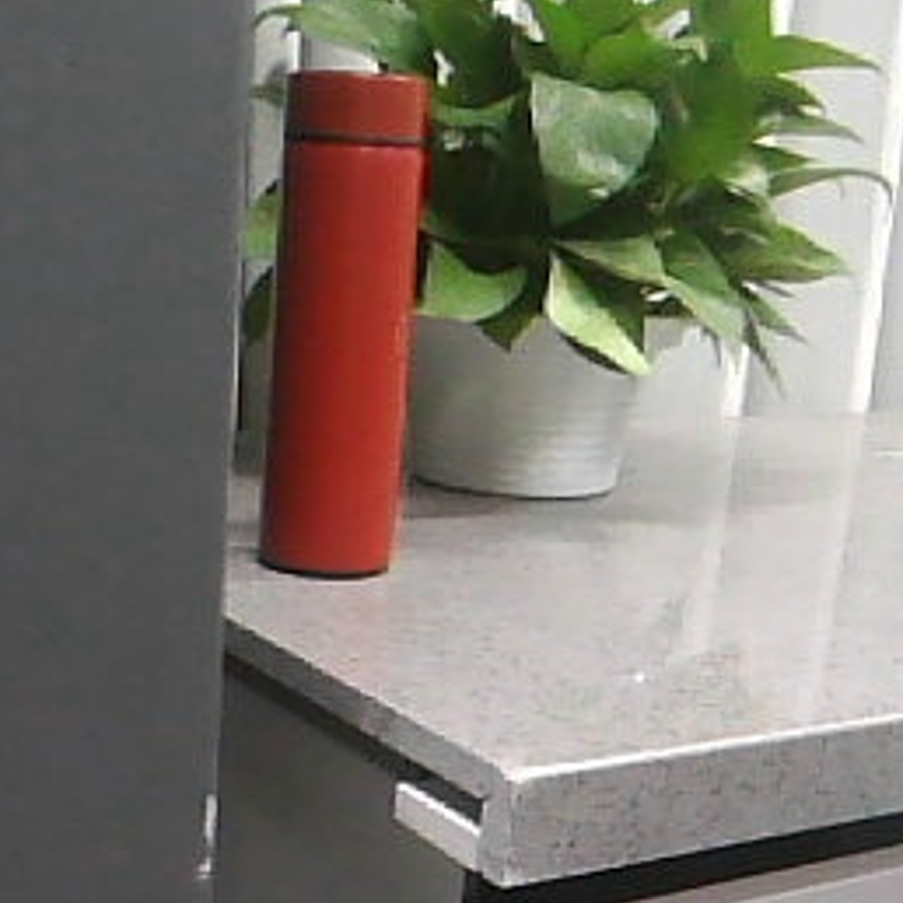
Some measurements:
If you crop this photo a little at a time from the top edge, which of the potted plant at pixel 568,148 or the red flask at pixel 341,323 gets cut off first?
The potted plant
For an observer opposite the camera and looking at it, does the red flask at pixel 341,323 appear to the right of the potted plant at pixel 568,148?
Yes
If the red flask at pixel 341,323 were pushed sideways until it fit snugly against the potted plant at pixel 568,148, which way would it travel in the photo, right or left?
Right
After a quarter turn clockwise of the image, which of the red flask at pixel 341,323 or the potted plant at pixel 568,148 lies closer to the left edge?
The red flask
